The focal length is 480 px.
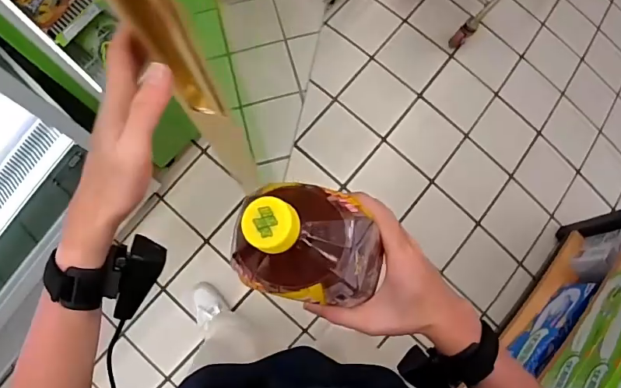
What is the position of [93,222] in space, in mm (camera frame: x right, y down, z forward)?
(-144, 19, 298)

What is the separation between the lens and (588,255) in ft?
4.173

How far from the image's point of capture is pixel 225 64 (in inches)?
59.35

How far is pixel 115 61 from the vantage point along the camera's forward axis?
12.49 inches

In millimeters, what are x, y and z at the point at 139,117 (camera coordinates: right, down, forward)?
(-105, -48, 284)

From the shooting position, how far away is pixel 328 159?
1538mm

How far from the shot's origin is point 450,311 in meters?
0.395

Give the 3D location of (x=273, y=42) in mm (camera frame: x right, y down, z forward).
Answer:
(-116, -515, 1585)

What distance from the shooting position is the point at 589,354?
0.840 m

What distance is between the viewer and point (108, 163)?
28.9 cm

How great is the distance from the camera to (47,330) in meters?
0.309

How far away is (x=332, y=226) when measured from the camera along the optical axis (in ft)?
0.985
